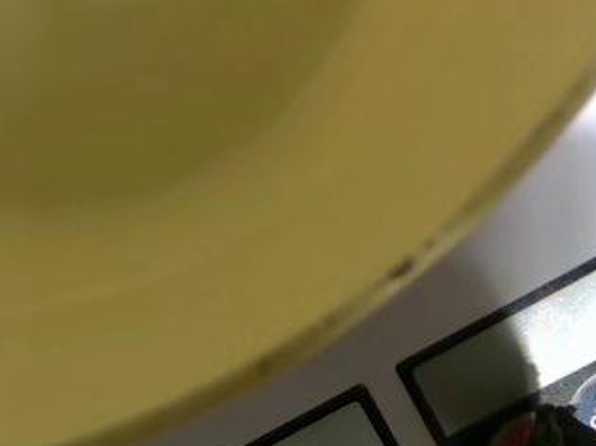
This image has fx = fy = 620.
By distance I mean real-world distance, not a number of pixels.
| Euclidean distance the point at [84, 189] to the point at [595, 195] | 7.4 cm. |
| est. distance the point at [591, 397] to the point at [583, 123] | 4.4 cm. |
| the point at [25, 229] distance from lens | 6.8 cm. |
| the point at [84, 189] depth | 7.2 cm. |
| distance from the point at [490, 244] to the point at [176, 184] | 5.0 cm. |
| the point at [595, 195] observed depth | 9.5 cm. |
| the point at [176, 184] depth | 7.2 cm. |
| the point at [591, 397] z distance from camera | 9.9 cm. |
